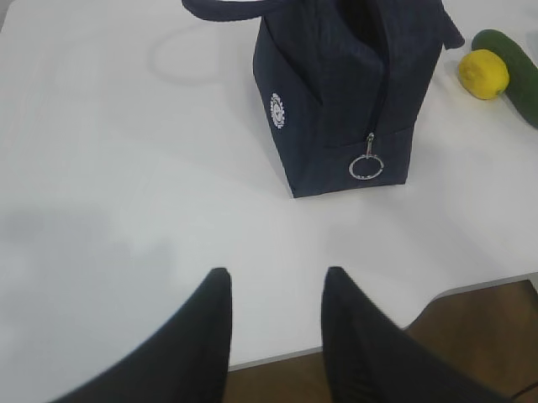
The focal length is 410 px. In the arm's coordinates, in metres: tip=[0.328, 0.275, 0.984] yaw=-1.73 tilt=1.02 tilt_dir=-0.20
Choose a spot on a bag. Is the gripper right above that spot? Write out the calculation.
Bag: at (336, 93)
Going straight down, the gripper lands: below the picture
Gap right in the picture ≈ 0.054 m
Gap up in the picture ≈ 0.203 m
Picture right, in the arm's axes = (cos(yaw), sin(yaw)) = (cos(-1.73), sin(-1.73)) = (-0.159, -0.987)
Picture up, in the arm's axes = (-sin(yaw), cos(yaw)) = (0.987, -0.159)
Move = gap right · picture right + gap up · picture up = 0.054 · (-0.159, -0.987) + 0.203 · (0.987, -0.159) = (0.192, -0.086) m
Goal = tip + move = (0.328, 0.275) + (0.192, -0.086) = (0.520, 0.189) m
Distance to move = √(0.192² + (-0.086)²) = 0.210 m
Lined up (within 0.02 m)? 0.210 ≥ 0.02, so no
